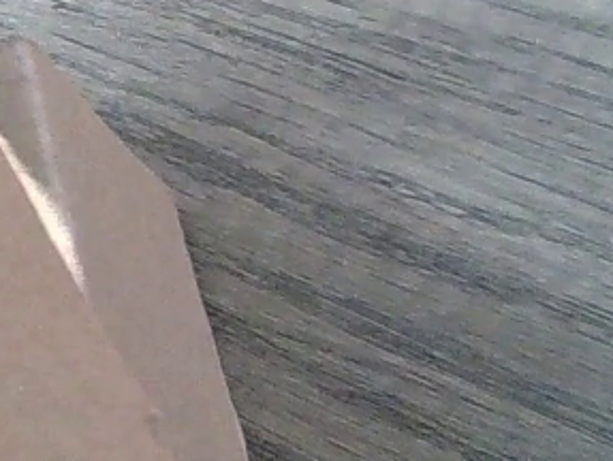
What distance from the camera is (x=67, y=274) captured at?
0.272 ft

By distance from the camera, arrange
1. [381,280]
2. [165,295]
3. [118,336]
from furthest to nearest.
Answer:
[381,280], [165,295], [118,336]

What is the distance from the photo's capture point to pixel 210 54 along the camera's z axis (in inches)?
5.55

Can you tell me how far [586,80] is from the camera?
135mm

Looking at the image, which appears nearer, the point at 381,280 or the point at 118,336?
the point at 118,336

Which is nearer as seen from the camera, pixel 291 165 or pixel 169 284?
pixel 169 284

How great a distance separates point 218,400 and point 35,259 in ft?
0.16

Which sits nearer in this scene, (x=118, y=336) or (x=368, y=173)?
(x=118, y=336)

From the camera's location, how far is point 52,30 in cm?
14.5

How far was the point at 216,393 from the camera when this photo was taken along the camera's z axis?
121 millimetres

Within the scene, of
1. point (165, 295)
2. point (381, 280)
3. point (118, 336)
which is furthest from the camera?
point (381, 280)

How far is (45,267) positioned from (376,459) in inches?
2.62

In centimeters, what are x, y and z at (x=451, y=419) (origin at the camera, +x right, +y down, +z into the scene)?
(2.1, 2.8, 12.7)

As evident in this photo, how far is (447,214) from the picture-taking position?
0.13 meters

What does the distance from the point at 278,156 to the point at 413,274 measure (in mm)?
28

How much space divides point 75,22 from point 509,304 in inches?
3.41

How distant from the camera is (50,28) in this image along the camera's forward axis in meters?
0.14

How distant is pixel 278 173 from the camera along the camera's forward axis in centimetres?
13.6

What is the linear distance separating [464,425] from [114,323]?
62mm

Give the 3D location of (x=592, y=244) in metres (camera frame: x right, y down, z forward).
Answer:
(0.042, 0.002, 0.130)

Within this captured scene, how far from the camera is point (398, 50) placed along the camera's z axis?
13.8 centimetres

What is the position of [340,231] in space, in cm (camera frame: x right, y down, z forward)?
(0.5, 0.0, 13.4)
